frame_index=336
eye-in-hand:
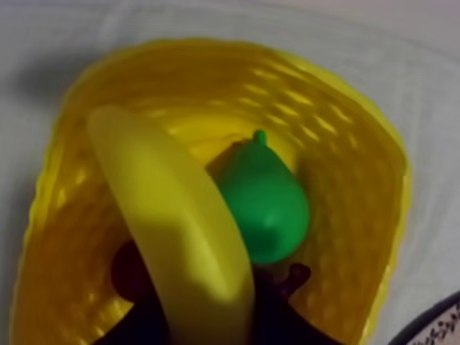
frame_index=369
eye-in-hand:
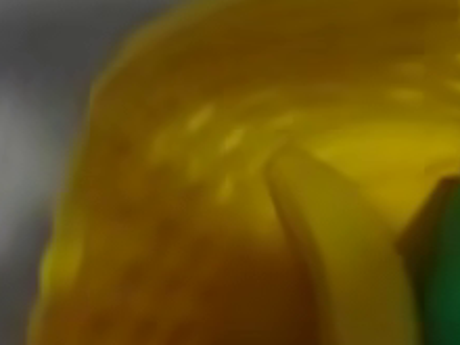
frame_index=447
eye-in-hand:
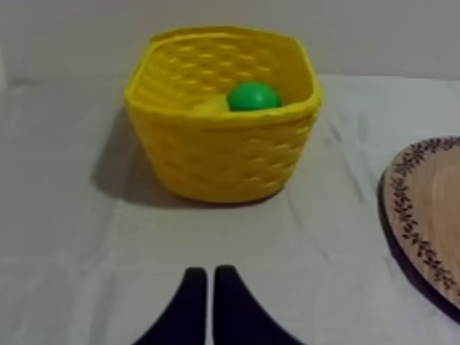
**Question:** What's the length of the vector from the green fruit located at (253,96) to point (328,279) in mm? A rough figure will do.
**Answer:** Approx. 224 millimeters.

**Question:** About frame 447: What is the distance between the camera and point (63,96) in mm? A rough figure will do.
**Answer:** Approx. 616 millimeters.

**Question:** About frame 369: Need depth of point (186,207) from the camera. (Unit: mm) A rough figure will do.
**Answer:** Approx. 221 millimeters.

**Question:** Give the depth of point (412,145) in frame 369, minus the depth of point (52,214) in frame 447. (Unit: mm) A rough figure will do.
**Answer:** -164 millimeters.

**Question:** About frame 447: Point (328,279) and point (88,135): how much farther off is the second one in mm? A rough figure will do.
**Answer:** Approx. 172 millimeters.

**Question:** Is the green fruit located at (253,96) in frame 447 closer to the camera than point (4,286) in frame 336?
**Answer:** No.

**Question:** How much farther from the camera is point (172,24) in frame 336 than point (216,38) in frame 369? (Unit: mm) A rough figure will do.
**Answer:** 72 millimeters.

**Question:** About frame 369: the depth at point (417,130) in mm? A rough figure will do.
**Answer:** Approx. 239 millimeters.

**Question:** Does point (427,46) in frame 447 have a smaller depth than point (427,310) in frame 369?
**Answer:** No.

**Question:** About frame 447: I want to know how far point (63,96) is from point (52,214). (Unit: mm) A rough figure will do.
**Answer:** Approx. 275 millimeters.

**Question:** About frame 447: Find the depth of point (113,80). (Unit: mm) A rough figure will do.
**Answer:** Approx. 655 millimeters.

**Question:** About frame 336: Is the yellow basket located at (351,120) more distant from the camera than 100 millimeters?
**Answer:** Yes.

